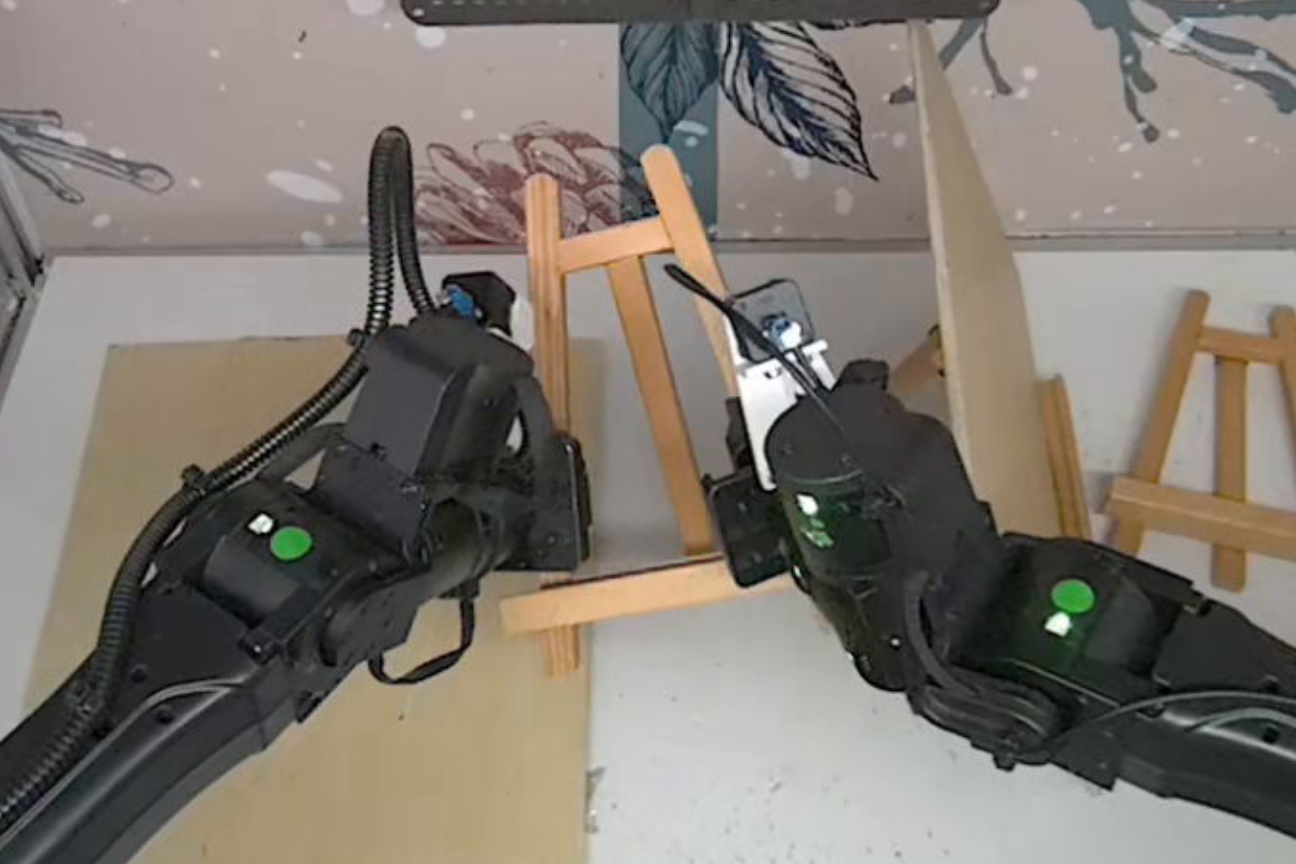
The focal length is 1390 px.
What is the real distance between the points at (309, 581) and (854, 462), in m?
0.208
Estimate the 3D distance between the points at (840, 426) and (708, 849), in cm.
45.6
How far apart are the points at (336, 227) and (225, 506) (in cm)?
74.6
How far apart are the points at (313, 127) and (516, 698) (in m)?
0.519
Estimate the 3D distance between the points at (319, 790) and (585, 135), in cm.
58.2
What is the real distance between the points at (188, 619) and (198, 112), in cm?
75.3
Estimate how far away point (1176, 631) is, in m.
0.513
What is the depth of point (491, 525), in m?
0.636
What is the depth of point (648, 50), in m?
1.126
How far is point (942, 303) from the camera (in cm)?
76.3
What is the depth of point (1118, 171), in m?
1.219
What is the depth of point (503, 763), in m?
0.913
